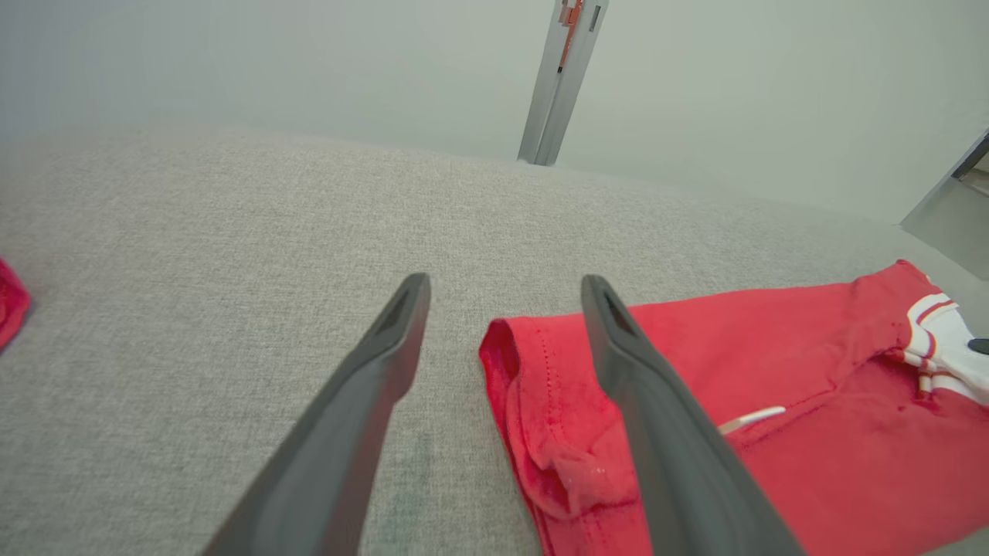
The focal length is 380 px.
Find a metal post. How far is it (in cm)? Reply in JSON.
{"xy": [560, 86], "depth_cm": 62.9}
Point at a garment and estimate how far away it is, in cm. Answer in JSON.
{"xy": [772, 364], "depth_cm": 21.3}
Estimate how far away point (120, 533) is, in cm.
11.3
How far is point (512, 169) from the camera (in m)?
0.370
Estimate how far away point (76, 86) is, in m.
0.536
